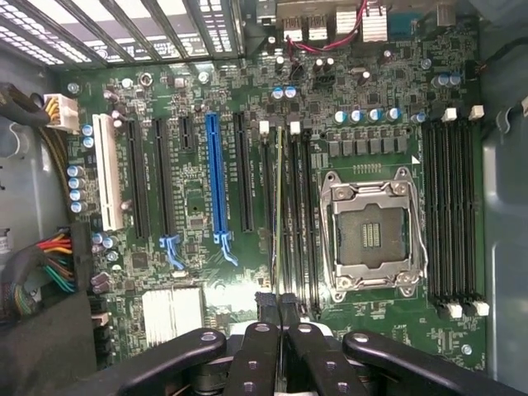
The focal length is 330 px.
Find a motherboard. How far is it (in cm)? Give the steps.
Pixel: (176, 169)
Edges: (72, 205), (481, 194)
Size in the image = √((481 − 72)² + (205 − 194)²) = 409 px
True size ≈ 31.7 cm
Distance from the camera = focal length × true size ÷ size in the image = 330 × 31.7 ÷ 409 = 25.6 cm
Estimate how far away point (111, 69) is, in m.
0.247
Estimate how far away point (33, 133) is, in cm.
22.2
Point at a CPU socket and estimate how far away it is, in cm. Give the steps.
Pixel: (373, 242)
Edges: (369, 181), (377, 287)
Size in the image = √((377 − 369)² + (287 − 181)²) = 106 px
True size ≈ 8.3 cm
Distance from the camera = focal length × true size ÷ size in the image = 330 × 8.3 ÷ 106 = 25.8 cm
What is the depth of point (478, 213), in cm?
25.4
